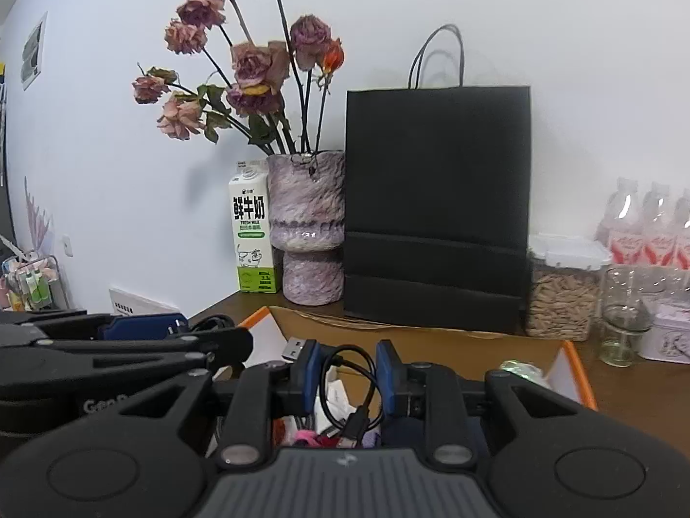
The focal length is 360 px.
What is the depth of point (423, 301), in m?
0.494
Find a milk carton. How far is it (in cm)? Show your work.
Pixel: (259, 268)
Edge pixels: (245, 161), (262, 292)
Size in pixels = sqrt((262 - 245)**2 + (292 - 161)**2) = 132 px
Physical size ~ 23.8 cm
Distance from the camera = focal length * physical size / size in pixels = 360 * 23.8 / 132 = 64.9 cm
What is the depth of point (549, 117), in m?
0.448
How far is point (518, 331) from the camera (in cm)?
45.7
